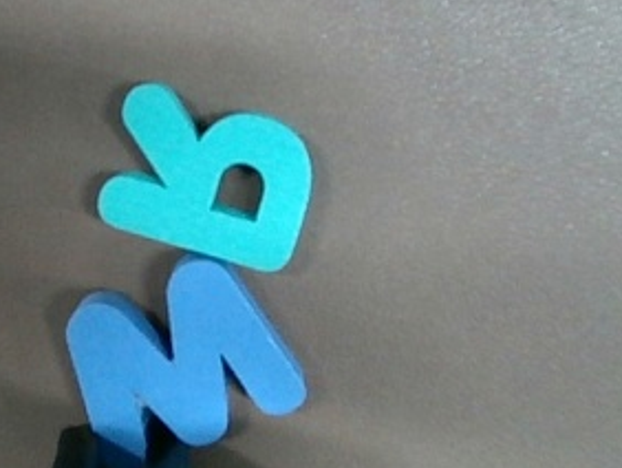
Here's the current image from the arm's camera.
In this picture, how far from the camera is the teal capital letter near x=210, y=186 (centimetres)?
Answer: 14.3 cm
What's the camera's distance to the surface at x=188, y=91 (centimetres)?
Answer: 14.7 cm
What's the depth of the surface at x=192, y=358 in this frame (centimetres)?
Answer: 14.7 cm
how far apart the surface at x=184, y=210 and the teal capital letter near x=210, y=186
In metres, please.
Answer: 0.006 m
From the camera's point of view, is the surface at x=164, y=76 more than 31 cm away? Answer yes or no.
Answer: no
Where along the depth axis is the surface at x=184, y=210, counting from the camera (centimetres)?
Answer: 14.3 cm
